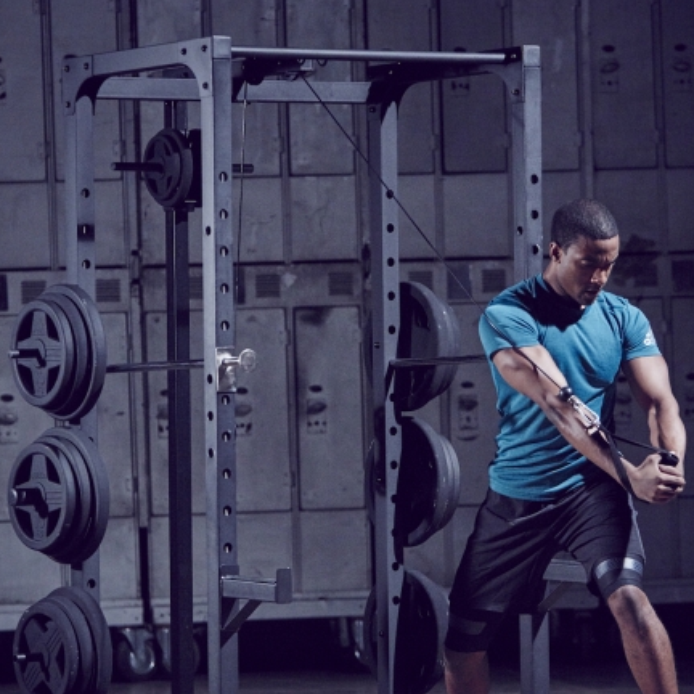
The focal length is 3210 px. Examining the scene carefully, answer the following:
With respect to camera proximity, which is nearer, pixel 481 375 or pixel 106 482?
pixel 106 482

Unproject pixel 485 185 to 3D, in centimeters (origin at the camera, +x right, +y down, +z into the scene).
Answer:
(66, -76, 1515)

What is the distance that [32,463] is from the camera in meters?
9.69

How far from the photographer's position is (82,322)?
9.47 meters

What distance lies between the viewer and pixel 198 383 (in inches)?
601

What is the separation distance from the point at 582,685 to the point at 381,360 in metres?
3.98

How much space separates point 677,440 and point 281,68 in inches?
69.9

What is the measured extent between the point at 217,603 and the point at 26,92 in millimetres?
6115

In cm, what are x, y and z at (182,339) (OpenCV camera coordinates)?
(-52, -2, 1019)

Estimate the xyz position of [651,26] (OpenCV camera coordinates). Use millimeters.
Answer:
(1454, -1531, 15318)

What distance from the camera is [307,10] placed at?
49.1 ft

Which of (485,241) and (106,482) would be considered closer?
(106,482)

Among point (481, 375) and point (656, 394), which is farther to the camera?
point (481, 375)

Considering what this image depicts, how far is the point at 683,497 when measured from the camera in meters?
15.2

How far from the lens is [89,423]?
32.2 feet

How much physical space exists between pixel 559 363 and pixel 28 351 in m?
1.67

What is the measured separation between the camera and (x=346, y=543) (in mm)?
15034

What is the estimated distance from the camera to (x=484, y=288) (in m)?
15.1

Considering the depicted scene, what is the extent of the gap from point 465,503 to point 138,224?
80.4 inches

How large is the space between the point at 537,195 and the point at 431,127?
5.22 metres

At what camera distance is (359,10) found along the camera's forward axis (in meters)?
15.0
